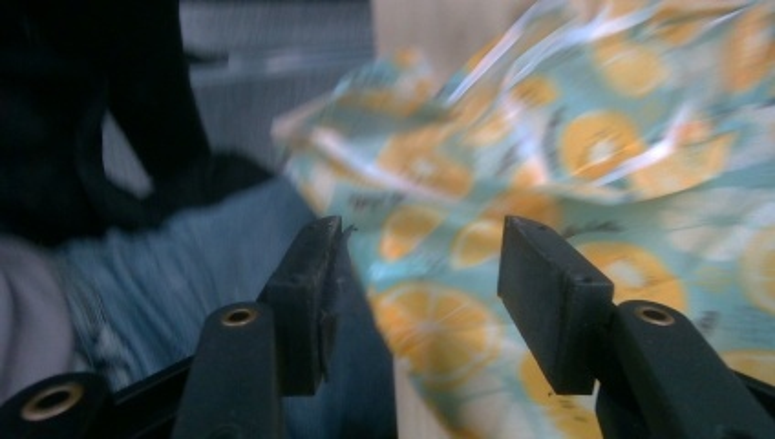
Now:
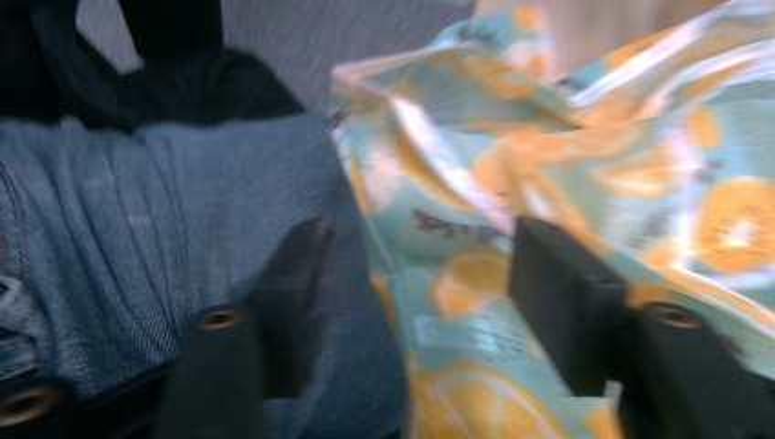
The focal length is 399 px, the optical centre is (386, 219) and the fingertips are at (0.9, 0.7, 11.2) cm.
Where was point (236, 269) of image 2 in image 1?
[254, 291]
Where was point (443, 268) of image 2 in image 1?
[382, 231]
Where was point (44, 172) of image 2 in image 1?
[105, 264]
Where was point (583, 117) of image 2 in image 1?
[461, 109]
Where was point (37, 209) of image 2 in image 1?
[107, 289]
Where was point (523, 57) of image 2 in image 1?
[410, 82]
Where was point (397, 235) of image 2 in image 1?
[347, 219]
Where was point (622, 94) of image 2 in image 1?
[485, 85]
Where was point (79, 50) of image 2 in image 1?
[110, 187]
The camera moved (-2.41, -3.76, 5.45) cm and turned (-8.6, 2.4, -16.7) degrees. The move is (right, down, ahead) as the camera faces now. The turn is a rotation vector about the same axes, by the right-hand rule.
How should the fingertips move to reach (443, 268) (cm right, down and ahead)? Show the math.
In image 1: (382, 231)
Lens distortion: small
With the camera's turn undone = (382, 231) rotated by (8.6, -2.4, 16.7) degrees = (371, 168)
Shift in y = 168 - 268 = -100 px
Pixels from centre = 168 - 219 = -51 px
Depth = (focal length * move down - pixels from centre * move ahead) / shift = (399 * (-3.76) - (-51) * 5.45) / (-100) = (-1500.24 - (-277.95)) / (-100) = -1222.29 / (-100) = 12.2 cm
Right of the camera = (x - centre x) * depth / focal length = (443 - 386) * 12.2 / 399 = 1.7 cm
Down from the camera = (y - centre y) * depth / focal length = (268 - 219) * 12.2 / 399 = 1.5 cm
From the fingertips = (right, down, depth) - fingertips = (1.7, 1.5, 12.2) - (0.9, 0.7, 11.2) = (0.8, 0.8, 1.0) cm
Between the fingers? maybe
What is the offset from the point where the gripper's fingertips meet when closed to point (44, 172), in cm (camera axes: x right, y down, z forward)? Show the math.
In image 1: (105, 264)
Lens distortion: small
With the camera's turn undone = (105, 264) rotated by (8.6, -2.4, 16.7) degrees = (84, 117)
Shift in y = 117 - 172 = -55 px
Pixels from centre = 117 - 219 = -102 px
Depth = (focal length * move down - pixels from centre * move ahead) / shift = (399 * (-3.76) - (-102) * 5.45) / (-55) = (-1500.24 - (-555.9)) / (-55) = -944.34 / (-55) = 17.2 cm
Right of the camera ~ -14.9 cm
Down from the camera ~ -2.0 cm
From the fingertips = (right, down, depth) - fingertips = (-14.9, -2.0, 17.2) - (0.9, 0.7, 11.2) = (-15.8, -2.7, 6.0) cm
Between the fingers? no
